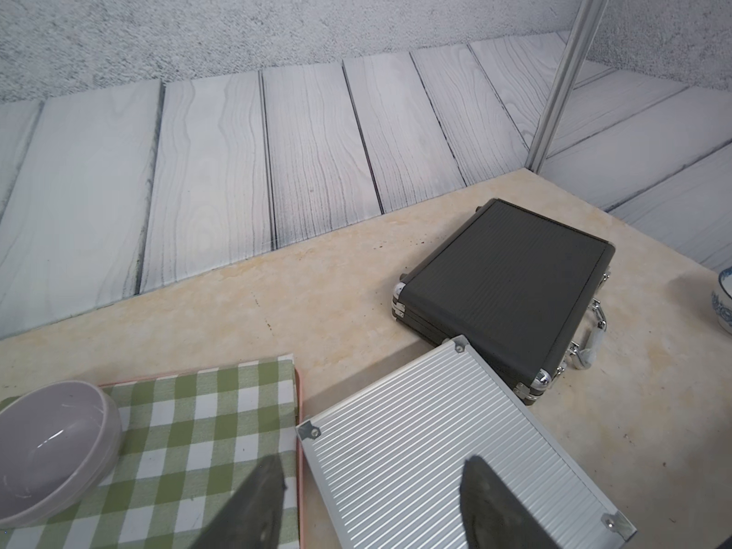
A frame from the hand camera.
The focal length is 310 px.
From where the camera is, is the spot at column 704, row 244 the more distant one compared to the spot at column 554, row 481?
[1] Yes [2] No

1

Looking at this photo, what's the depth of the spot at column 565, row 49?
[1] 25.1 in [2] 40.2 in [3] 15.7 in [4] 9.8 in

1

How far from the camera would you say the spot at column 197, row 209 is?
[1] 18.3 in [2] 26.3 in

1

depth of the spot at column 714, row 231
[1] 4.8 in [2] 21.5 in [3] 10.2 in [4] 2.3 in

2

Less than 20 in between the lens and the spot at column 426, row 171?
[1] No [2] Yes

1

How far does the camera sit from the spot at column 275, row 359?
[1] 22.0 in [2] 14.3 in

2

